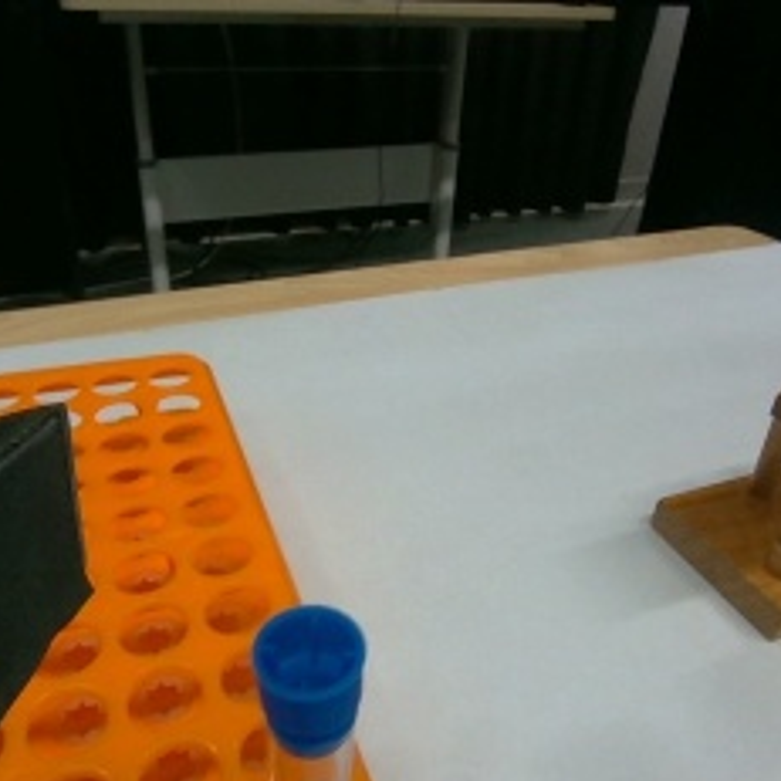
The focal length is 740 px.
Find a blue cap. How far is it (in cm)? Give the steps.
Location: (312, 650)
Edges: (309, 606), (309, 755)
Span in pixels = 755 − 606 = 149 px
Physical span ≈ 2.2 cm
Depth = focal length × physical span ÷ span in pixels = 740 × 2.2 ÷ 149 = 10.9 cm
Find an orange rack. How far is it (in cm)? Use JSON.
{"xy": [133, 731], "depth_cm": 17.1}
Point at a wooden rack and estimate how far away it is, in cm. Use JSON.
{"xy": [725, 522], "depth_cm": 29.5}
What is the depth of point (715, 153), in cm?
143.6
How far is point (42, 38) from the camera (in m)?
1.385
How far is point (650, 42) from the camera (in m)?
2.474
